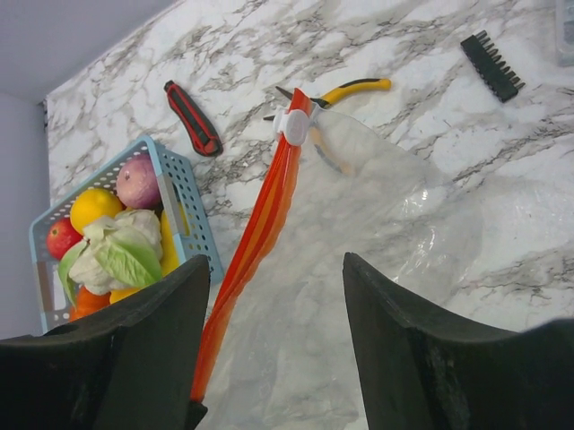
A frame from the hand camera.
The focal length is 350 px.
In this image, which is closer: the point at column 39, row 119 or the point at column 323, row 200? the point at column 323, row 200
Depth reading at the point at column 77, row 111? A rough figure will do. 67 cm
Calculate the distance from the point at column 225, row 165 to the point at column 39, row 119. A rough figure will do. 56 cm
